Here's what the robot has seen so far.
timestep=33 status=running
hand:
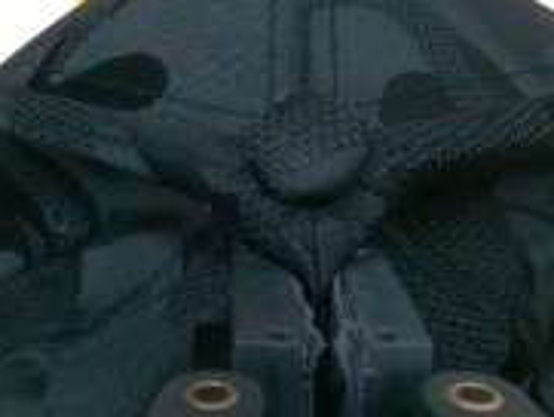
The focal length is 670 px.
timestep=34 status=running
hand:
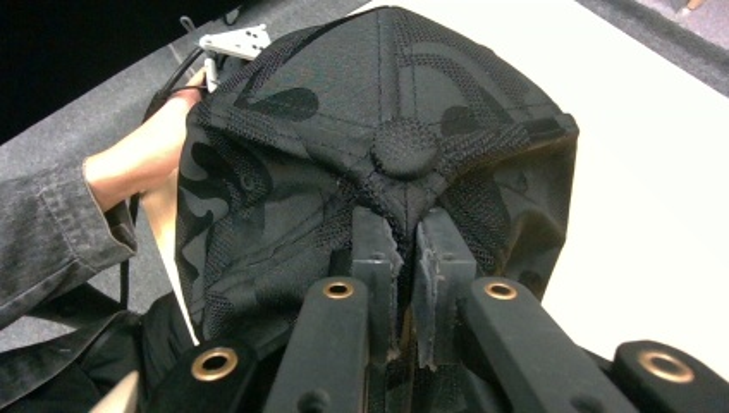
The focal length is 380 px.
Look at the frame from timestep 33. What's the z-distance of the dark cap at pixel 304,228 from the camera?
~9.5 cm.
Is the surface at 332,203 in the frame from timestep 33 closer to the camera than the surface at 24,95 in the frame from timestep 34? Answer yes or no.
Yes.
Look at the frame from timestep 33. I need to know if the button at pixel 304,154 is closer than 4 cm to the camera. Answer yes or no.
No.
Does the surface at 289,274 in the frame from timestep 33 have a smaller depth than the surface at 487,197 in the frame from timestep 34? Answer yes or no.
Yes.
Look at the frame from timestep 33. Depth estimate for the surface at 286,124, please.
~9.7 cm.
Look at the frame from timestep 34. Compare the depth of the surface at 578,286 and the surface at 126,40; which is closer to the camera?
The surface at 578,286.
